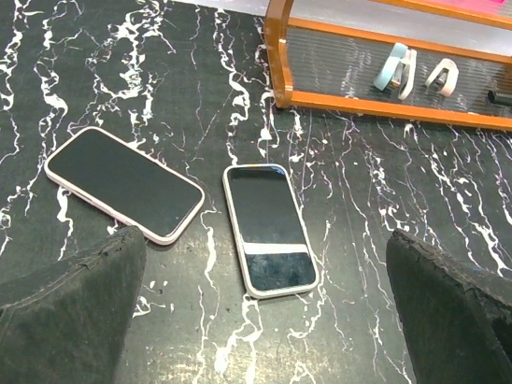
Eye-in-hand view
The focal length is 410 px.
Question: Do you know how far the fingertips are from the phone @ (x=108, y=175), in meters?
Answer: 0.305 m away.

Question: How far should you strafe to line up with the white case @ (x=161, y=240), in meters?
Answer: Approximately 0.102 m to the left.

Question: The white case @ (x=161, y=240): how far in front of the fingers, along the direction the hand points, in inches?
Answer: The white case @ (x=161, y=240) is 5.0 in ahead.

